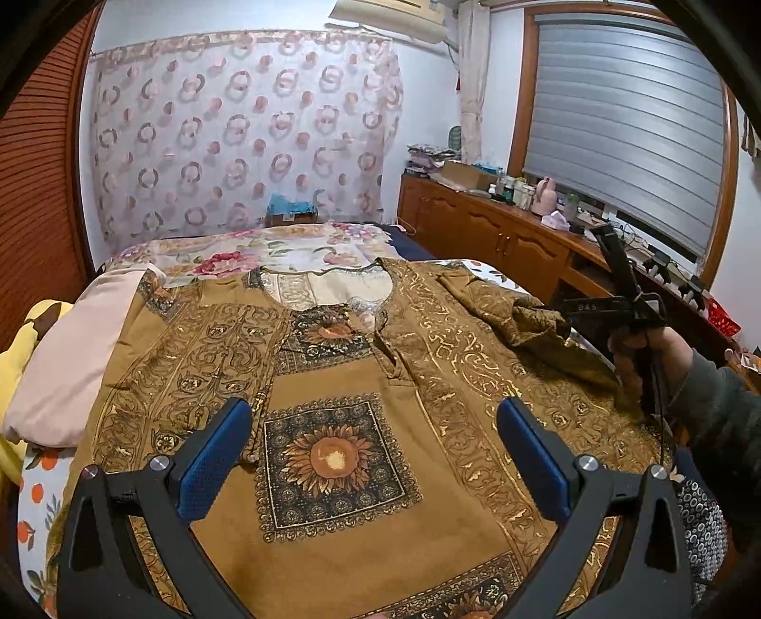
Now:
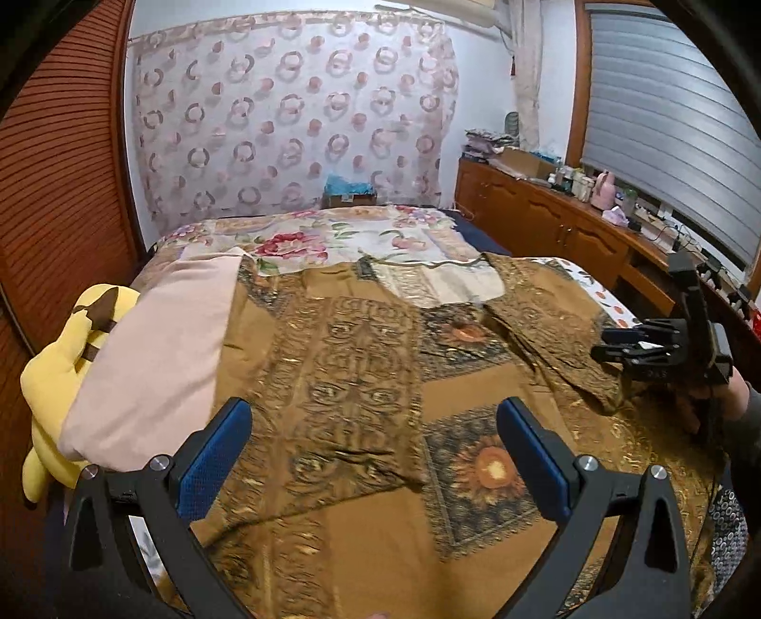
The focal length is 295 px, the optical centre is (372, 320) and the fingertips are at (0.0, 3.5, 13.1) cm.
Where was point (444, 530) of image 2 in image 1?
[269, 510]
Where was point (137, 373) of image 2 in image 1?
[56, 367]
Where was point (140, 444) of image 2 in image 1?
[53, 421]
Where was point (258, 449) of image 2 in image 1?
[130, 425]
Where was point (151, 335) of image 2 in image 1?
[71, 337]
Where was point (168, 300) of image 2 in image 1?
[88, 309]
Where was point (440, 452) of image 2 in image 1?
[277, 438]
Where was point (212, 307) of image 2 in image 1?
[116, 313]
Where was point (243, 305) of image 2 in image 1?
[138, 311]
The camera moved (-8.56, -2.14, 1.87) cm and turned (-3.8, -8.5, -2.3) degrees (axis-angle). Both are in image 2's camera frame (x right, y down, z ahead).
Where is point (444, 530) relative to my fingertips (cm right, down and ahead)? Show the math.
Same point in image 1: (269, 510)
Lens distortion: too large to triangulate
Depth ≈ 13.7 cm
Right of the camera ≈ 4.2 cm
Down from the camera ≈ 12.3 cm
Offset = (right, down, depth) − fingertips = (4.2, 12.3, 13.7) − (0.0, 3.5, 13.1) = (4.2, 8.8, 0.6) cm
Between the fingers? no
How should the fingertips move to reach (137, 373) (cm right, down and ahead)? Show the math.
Same point in image 1: (56, 367)
Lens distortion: too large to triangulate
Depth ≈ 17.5 cm
Right of the camera ≈ -18.6 cm
Down from the camera ≈ 4.2 cm
Offset = (right, down, depth) − fingertips = (-18.6, 4.2, 17.5) − (0.0, 3.5, 13.1) = (-18.6, 0.7, 4.4) cm
Between the fingers? no
